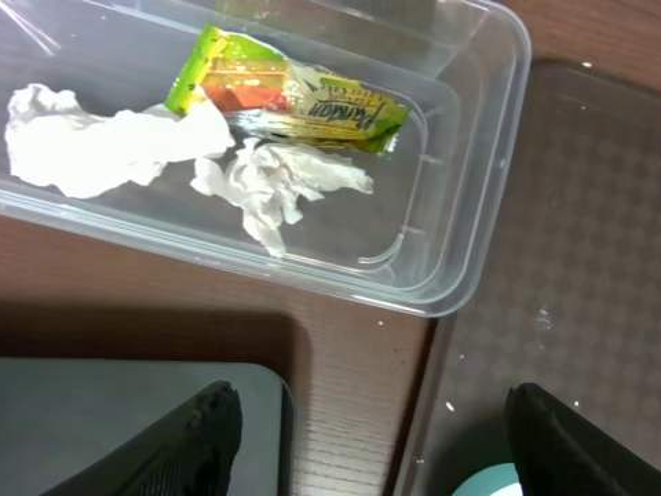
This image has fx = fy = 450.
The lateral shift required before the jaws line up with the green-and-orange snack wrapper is 1.8 inches left.
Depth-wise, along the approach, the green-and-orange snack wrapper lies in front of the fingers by 7.7 inches.
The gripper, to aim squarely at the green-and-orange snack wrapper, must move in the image up.
